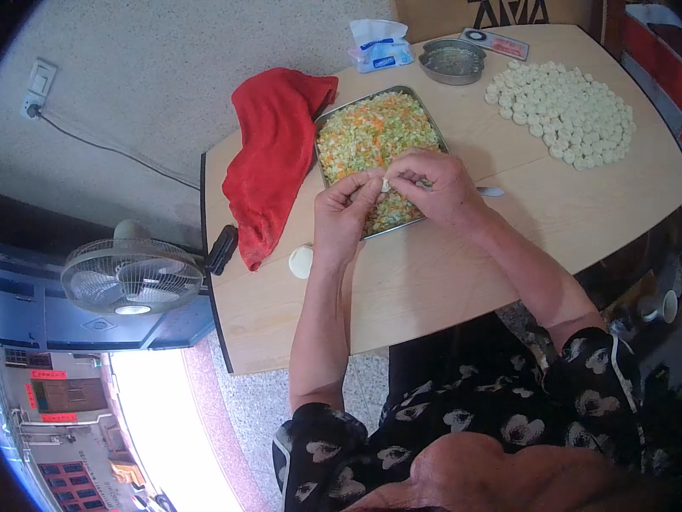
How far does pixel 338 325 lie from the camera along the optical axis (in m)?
0.36

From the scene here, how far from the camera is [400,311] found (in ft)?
1.25

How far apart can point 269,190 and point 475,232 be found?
14.02 inches

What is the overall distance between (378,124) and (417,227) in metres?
0.17

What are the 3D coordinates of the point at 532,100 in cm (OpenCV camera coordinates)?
(34.0, -28.0, 31.4)

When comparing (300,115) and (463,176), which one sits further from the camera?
(300,115)

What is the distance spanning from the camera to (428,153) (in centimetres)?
25.7

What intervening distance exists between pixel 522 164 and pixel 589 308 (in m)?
0.25

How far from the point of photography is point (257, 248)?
475mm

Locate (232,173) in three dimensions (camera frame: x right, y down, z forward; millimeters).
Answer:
(-235, -175, 511)

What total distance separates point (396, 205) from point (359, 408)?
105.1 cm

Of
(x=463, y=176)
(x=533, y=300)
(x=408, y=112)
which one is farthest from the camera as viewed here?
(x=408, y=112)

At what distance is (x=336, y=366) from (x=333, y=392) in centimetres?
4.4

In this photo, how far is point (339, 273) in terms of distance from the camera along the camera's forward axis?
336mm

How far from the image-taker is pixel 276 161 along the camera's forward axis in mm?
449

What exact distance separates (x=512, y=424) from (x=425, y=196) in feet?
0.95

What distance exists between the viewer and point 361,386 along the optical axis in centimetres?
108.9

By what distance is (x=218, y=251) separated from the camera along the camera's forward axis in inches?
19.92

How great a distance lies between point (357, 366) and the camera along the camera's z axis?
110.2cm

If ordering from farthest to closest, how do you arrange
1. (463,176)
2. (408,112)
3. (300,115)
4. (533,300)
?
(300,115) → (408,112) → (533,300) → (463,176)

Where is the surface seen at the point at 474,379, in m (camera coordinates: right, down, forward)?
(0.238, 0.225, 0.389)

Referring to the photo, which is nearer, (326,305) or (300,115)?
(326,305)
